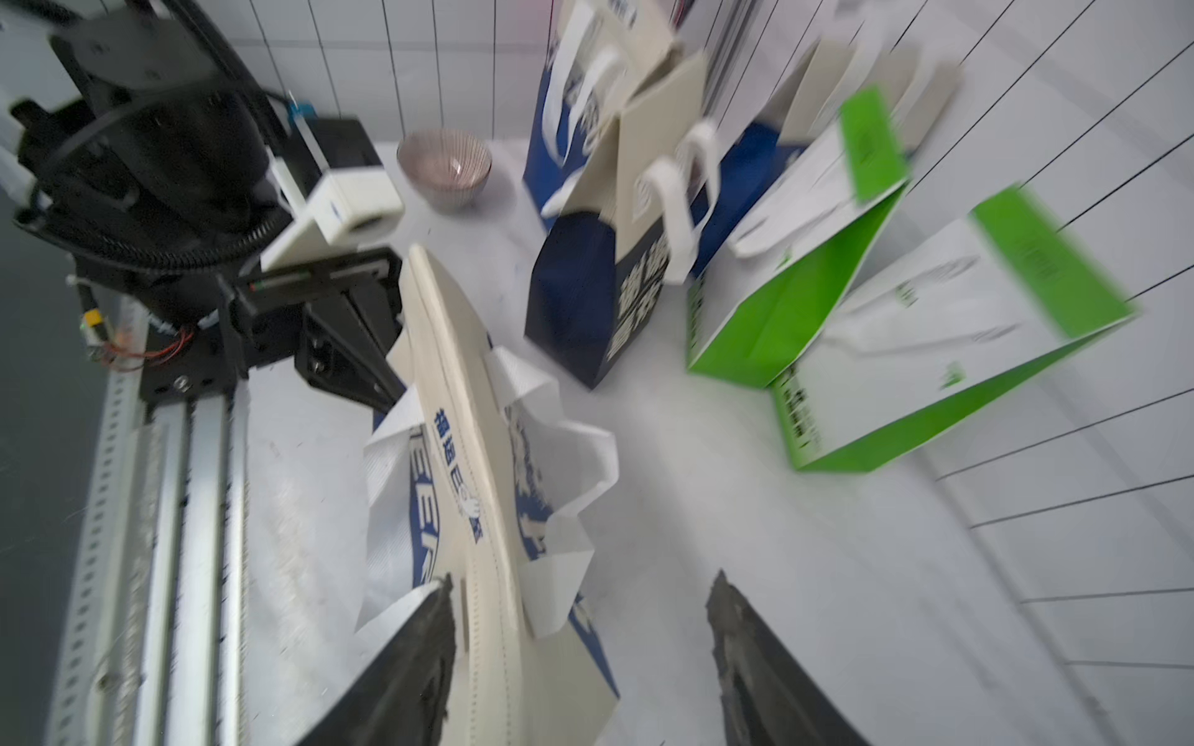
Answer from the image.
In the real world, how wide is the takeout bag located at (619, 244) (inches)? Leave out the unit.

4.1

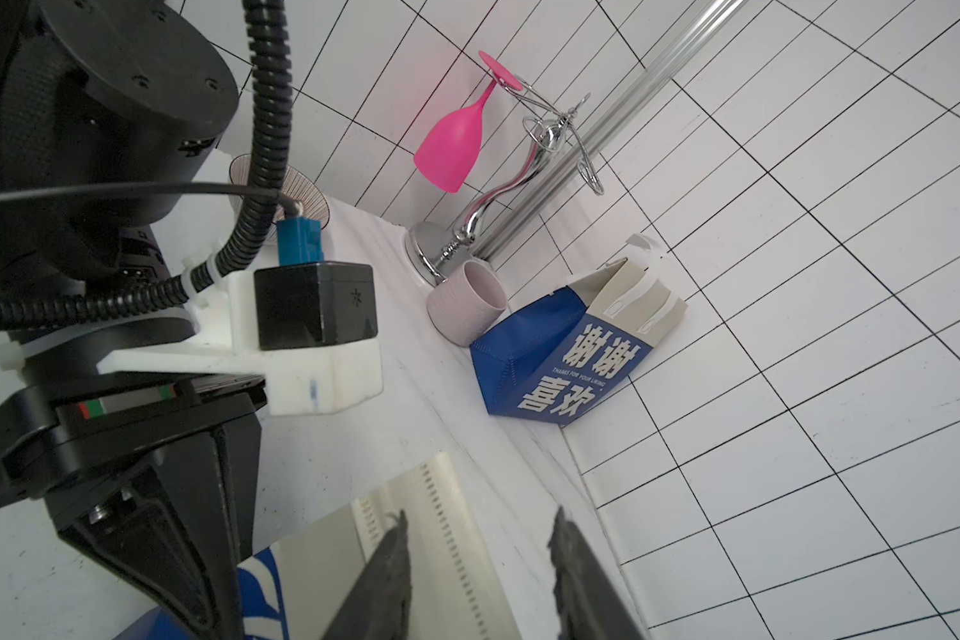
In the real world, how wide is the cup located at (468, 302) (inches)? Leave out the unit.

4.9

